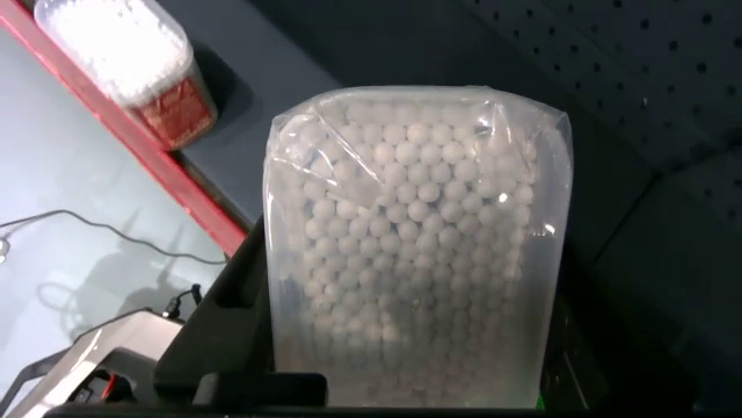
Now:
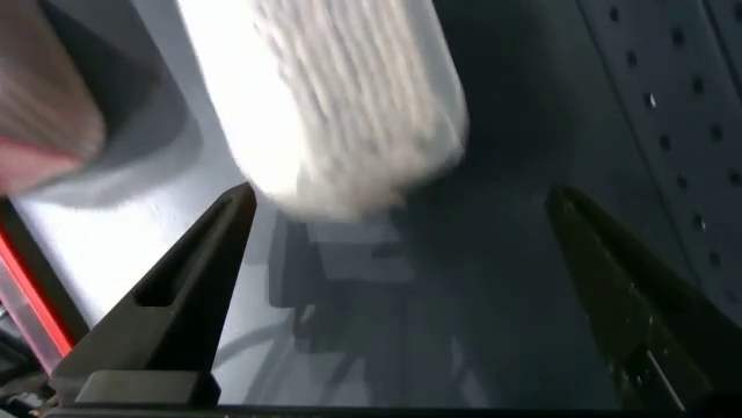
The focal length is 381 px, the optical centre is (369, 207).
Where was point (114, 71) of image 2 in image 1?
[213, 84]
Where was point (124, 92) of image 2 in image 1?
[220, 91]
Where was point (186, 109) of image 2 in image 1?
[251, 90]
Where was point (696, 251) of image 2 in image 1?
[565, 77]
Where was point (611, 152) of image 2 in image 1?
[494, 47]
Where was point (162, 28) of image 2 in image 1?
[230, 59]
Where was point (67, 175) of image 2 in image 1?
[204, 136]
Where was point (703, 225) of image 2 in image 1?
[557, 59]
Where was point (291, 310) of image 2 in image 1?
hidden
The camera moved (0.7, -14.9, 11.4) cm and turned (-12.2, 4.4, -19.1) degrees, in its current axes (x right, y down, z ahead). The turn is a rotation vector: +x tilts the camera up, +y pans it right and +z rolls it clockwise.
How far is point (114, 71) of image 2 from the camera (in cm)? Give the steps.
In image 1: (213, 84)
Lens distortion: small
Without the rotation = (213, 84) rotated by (12.2, -4.4, 19.1) degrees = (229, -77)
Parallax in y = -77 - 71 = -148 px
Pixels from centre = -77 - 207 = -284 px
Depth = (focal length * move down - pixels from centre * move ahead) / parallax = (381 * (-14.9) - (-284) * 11.4) / (-148) = (-5676.9 - (-3237.6)) / (-148) = -2439.3 / (-148) = 16.5 cm
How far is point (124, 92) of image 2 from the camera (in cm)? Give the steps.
In image 1: (220, 91)
Lens distortion: small
Without the rotation = (220, 91) rotated by (12.2, -4.4, 19.1) degrees = (235, -66)
Parallax in y = -66 - 92 = -158 px
Pixels from centre = -66 - 207 = -273 px
Depth = (focal length * move down - pixels from centre * move ahead) / parallax = (381 * (-14.9) - (-273) * 11.4) / (-158) = (-5676.9 - (-3112.2)) / (-158) = -2564.7 / (-158) = 16.2 cm
